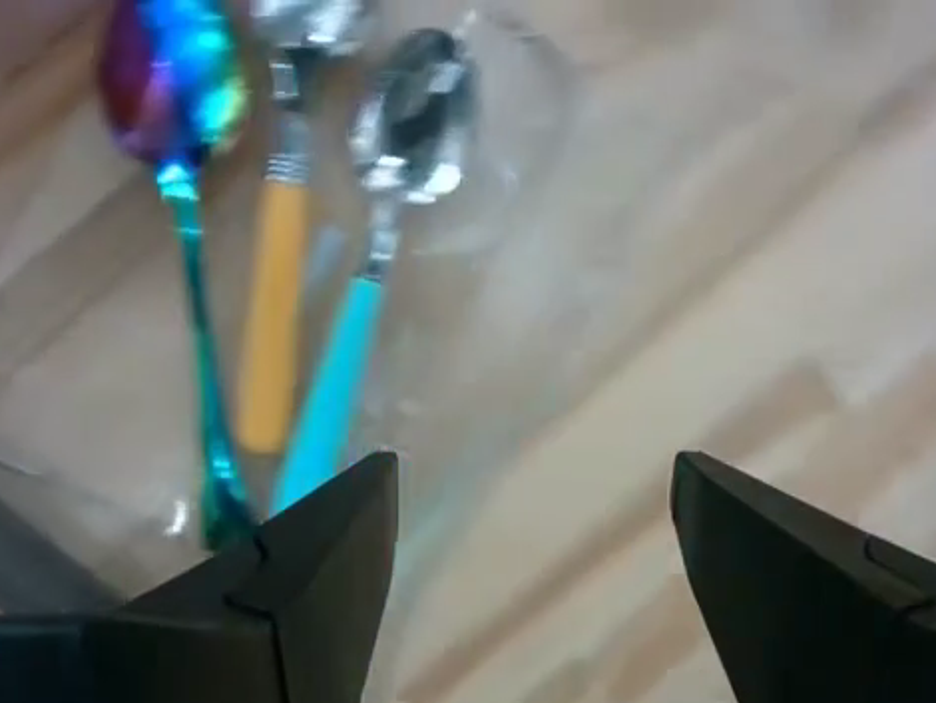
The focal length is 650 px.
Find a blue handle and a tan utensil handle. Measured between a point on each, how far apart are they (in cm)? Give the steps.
Blue handle: at (319, 441), depth ~ 23.3 cm
Tan utensil handle: at (269, 341), depth ~ 22.2 cm
Gap across the image ~ 3.8 cm
Depth gap = 23.3 - 22.2 = 1.1 cm
Straight-line distance = sqrt(gap across the image**2 + depth gap**2) = sqrt(3.8**2 + 1.1**2) = 4.0 cm
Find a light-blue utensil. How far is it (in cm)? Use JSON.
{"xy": [417, 118], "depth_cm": 22.0}
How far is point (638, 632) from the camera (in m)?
0.292
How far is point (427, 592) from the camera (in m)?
0.267
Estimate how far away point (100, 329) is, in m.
0.222
